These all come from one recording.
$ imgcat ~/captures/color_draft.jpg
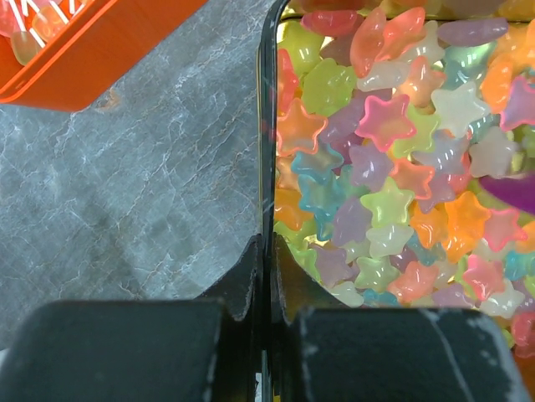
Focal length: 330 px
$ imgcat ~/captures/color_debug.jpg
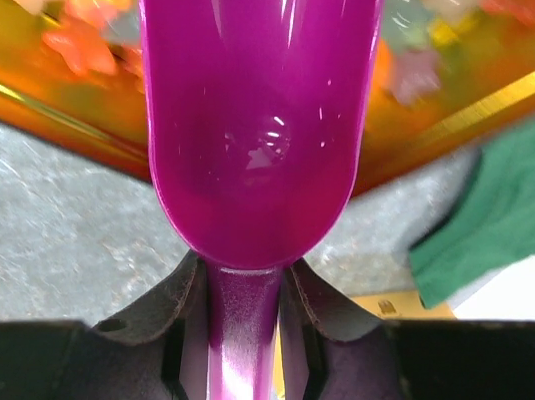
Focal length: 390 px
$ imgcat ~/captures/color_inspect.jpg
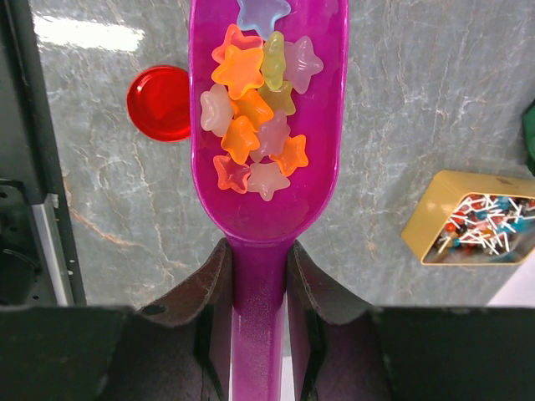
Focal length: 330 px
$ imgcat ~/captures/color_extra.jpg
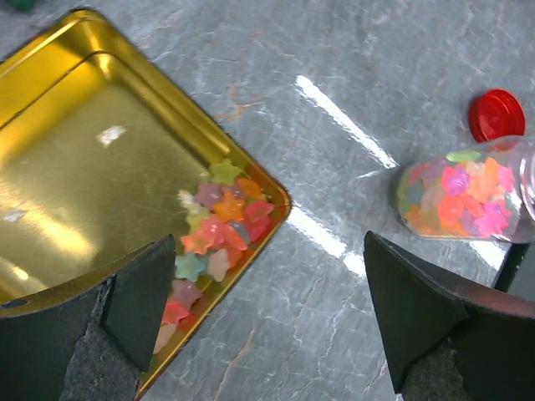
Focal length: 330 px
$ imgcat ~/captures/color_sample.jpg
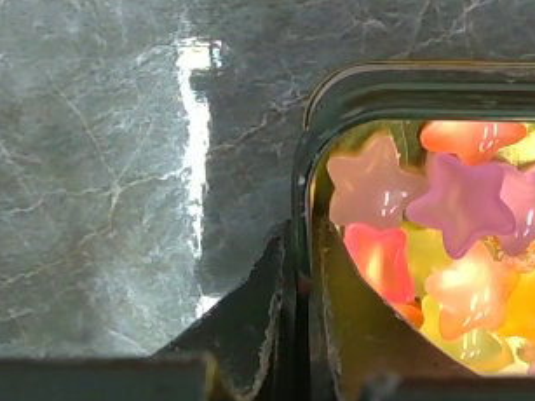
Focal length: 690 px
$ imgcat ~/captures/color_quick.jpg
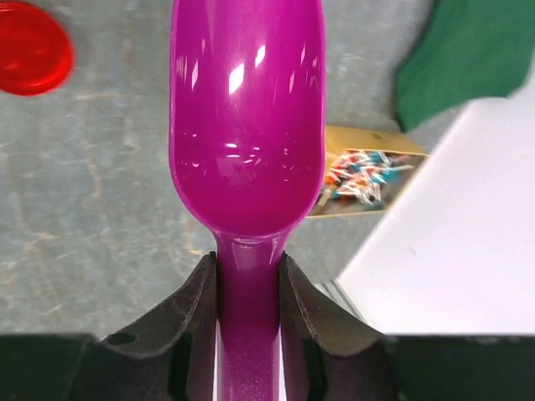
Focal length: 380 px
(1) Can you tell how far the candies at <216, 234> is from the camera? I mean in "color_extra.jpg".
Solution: 23 cm
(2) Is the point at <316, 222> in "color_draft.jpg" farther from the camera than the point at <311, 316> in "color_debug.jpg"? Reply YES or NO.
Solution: YES
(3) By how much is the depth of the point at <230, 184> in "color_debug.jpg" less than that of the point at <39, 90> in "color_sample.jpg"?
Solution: 4 cm
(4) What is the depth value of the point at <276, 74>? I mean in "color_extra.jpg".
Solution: 27 cm
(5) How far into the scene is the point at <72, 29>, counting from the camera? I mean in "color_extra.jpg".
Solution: 18 cm
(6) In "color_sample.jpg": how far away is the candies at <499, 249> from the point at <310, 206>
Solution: 5 cm
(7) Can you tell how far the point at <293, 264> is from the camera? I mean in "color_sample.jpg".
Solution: 12 cm
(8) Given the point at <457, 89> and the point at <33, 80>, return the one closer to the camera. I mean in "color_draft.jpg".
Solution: the point at <457, 89>
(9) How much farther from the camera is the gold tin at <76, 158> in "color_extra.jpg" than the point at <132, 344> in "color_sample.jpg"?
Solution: 5 cm
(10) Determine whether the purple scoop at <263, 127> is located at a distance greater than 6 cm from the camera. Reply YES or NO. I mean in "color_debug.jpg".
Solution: YES
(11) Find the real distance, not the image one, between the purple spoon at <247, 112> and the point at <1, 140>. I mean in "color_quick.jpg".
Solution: 27 cm
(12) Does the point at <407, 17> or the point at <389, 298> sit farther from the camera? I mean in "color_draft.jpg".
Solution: the point at <389, 298>
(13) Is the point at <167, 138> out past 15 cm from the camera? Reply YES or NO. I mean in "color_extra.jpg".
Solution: YES
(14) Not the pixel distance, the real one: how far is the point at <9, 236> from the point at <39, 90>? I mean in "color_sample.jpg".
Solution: 4 cm
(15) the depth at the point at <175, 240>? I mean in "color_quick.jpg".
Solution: 50 cm
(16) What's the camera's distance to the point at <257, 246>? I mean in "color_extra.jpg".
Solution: 21 cm
